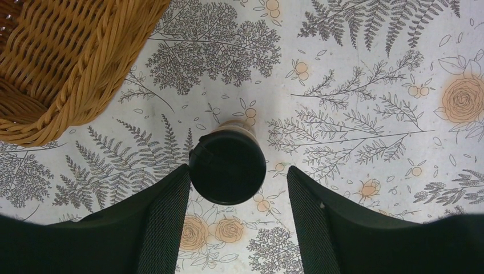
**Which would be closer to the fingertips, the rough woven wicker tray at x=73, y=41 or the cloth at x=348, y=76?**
The cloth.

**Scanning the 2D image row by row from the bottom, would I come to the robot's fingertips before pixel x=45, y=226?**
No.

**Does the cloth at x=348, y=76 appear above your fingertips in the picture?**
Yes.

